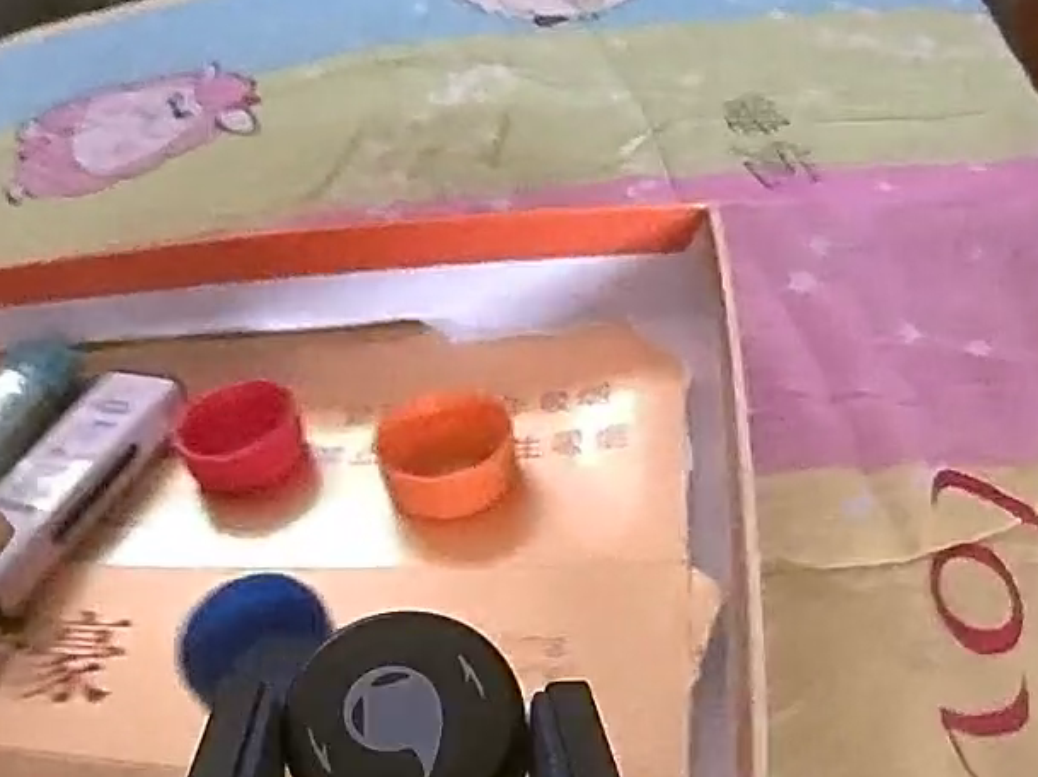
Would a gripper entering from the right border of the photo reach the blue cap near (239, 612) sooner than one entering from the left border?
[A] no
[B] yes
A
In a top-to-bottom list of what's in the photo, would the black round cap near (409, 719) be placed after the orange cap near (447, 459)?
[A] no
[B] yes
B
Counting pixel rows from the top of the image, which of the blue cap near (239, 612) or the orange cap near (447, 459) has the higher row index?
[A] the orange cap
[B] the blue cap
B
If a second camera were placed far out along the first camera's view direction, facing back at it, which object would it see as more distant, the black round cap near (409, 719) or the blue cap near (239, 612)?
[A] the blue cap
[B] the black round cap
B
If a function returns true when its first argument is farther from the camera, does `check(the black round cap near (409, 719), the blue cap near (239, 612))` return true?
[A] no
[B] yes
A
Which side of the blue cap near (239, 612) is the black round cap near (409, 719) not on, right or left?
[A] right
[B] left
B
